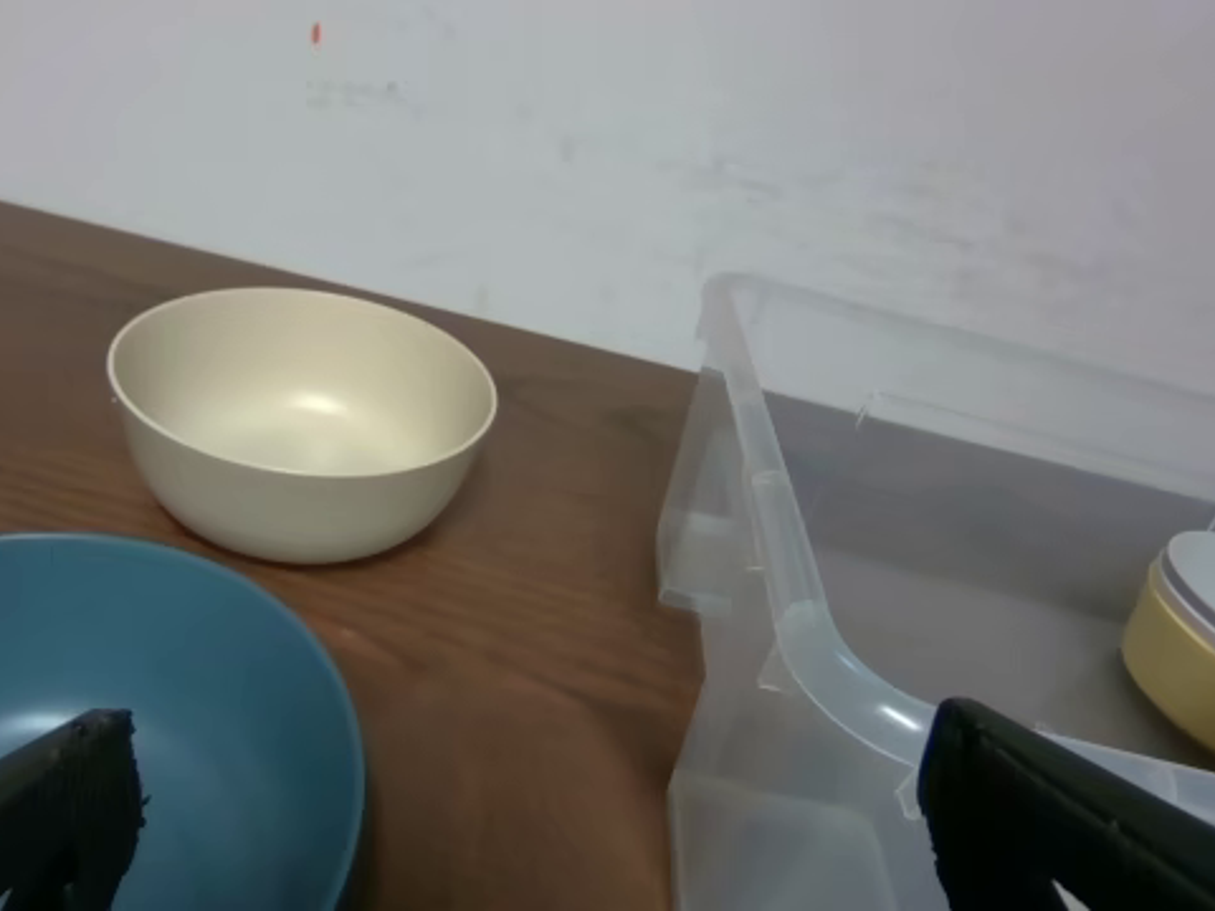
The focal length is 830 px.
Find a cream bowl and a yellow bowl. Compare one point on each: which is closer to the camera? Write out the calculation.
Cream bowl: at (310, 406), depth ≈ 44.7 cm
Yellow bowl: at (1213, 692), depth ≈ 35.1 cm
Comparison: 35.1 < 44.7
Closer: yellow bowl
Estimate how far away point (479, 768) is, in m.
0.290
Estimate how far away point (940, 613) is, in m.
0.422
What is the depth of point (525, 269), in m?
0.604
